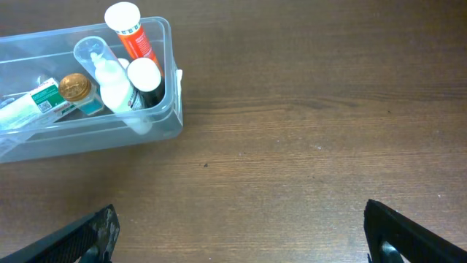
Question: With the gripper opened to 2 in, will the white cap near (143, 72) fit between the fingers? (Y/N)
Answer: Y

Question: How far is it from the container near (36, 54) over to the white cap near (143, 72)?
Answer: about 7.9 in

